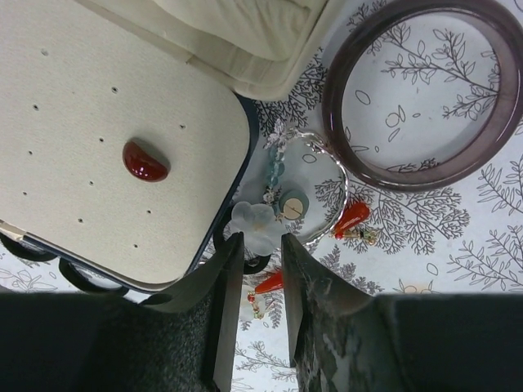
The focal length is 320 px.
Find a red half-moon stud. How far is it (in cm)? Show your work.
Pixel: (145, 161)
Opposite edges: (122, 150), (161, 180)
Apparent size = √((161 - 122)² + (180 - 150)²) = 49 px
Actual size ≈ 1.7 cm
Depth = focal length · actual size / apparent size = 320 · 1.7 / 49 = 11.1 cm
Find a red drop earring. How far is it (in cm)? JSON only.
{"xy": [270, 283], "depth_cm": 17.6}
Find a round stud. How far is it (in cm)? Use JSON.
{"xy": [292, 204], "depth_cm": 15.5}
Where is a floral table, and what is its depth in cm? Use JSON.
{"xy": [458, 244], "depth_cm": 16.1}
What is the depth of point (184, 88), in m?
0.107
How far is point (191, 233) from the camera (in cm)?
13.5
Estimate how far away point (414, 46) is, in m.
0.124
